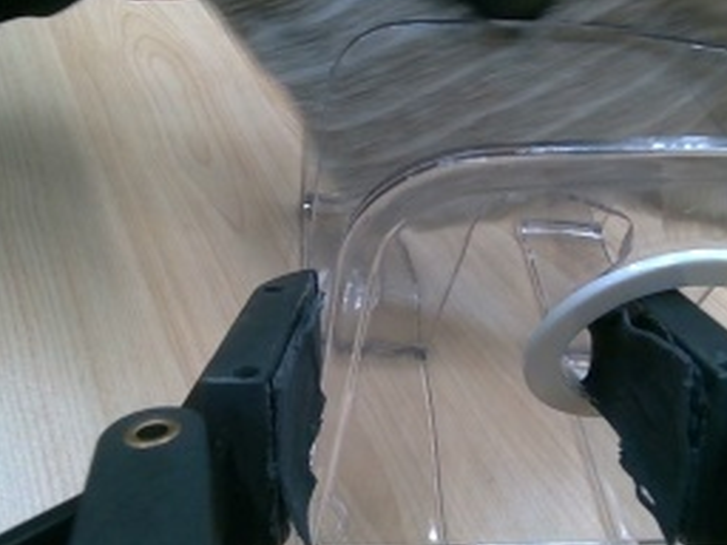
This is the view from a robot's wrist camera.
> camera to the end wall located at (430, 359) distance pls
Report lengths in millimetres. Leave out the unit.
230
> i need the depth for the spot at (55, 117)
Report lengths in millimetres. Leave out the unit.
302
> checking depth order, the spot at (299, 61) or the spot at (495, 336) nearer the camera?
spot at (299, 61)
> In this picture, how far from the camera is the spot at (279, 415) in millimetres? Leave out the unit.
75
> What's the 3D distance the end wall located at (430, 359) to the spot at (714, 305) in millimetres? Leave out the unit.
144
